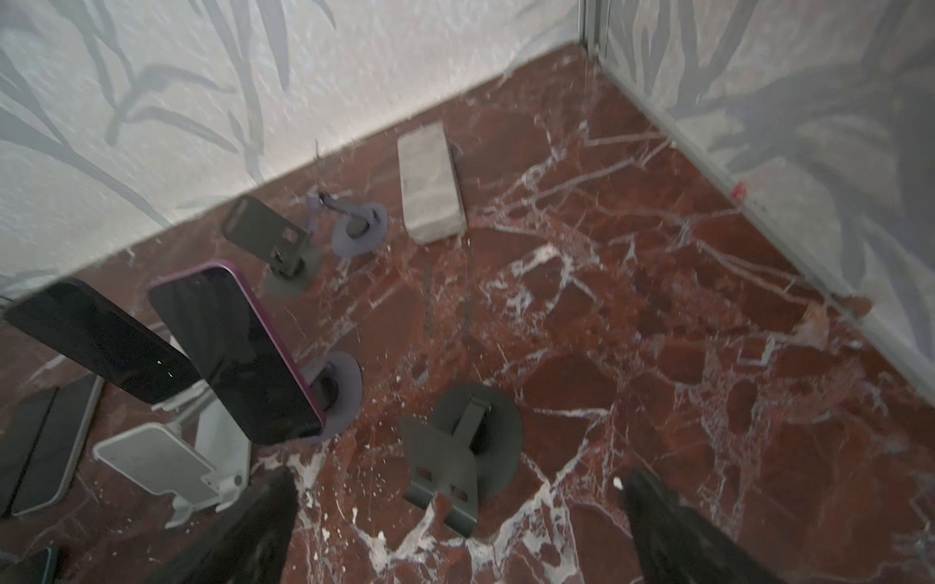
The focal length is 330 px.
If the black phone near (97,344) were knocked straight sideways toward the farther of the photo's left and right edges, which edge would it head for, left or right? Right
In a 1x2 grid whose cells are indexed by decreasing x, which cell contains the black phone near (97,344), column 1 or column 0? Column 1
